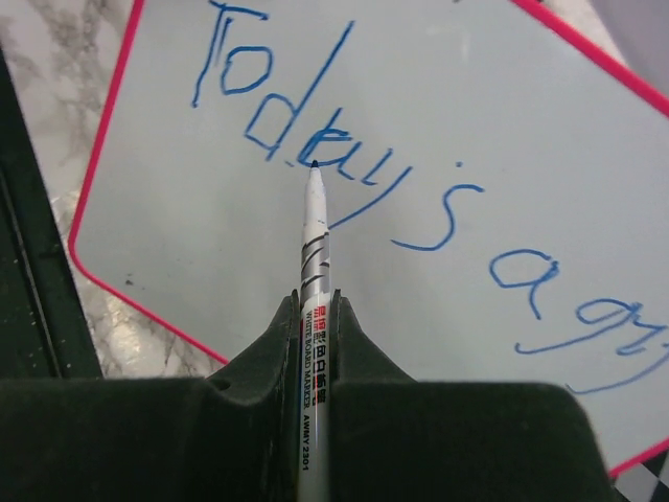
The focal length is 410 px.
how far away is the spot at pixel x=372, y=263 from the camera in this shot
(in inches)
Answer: 10.3in
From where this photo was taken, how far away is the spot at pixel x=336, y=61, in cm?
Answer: 21.4cm
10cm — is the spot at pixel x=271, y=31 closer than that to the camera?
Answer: No
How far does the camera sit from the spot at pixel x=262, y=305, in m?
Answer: 0.294m
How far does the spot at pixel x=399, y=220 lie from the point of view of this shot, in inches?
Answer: 9.7in
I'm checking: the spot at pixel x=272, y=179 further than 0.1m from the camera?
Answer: Yes
